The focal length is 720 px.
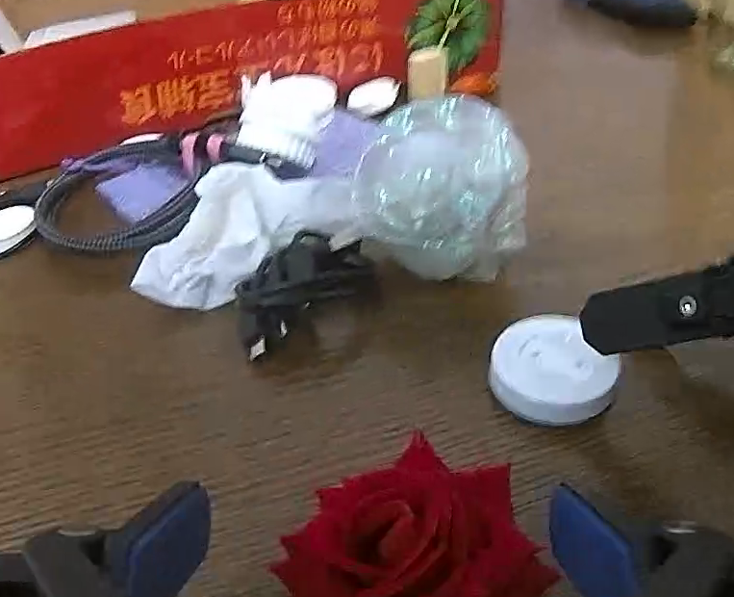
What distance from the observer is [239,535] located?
178 millimetres

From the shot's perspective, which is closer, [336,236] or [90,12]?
[336,236]

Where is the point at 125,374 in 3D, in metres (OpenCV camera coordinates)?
(-0.080, 0.025, 0.229)

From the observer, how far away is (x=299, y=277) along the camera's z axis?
0.786ft

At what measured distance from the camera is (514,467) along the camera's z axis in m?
0.19

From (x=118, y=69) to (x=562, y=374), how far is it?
277 mm

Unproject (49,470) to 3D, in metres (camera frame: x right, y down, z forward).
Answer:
(-0.095, 0.051, 0.196)

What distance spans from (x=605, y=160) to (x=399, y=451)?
212mm

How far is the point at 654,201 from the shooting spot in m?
0.31

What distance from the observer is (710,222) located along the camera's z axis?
0.29 metres

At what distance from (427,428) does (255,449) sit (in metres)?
0.05

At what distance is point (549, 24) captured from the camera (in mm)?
552

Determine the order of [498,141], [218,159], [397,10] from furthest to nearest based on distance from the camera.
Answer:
[397,10] > [218,159] > [498,141]

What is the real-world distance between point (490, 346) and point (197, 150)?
0.17 meters

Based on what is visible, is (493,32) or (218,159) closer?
(218,159)

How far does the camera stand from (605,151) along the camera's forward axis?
1.145 feet

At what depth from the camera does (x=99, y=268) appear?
28.1 centimetres
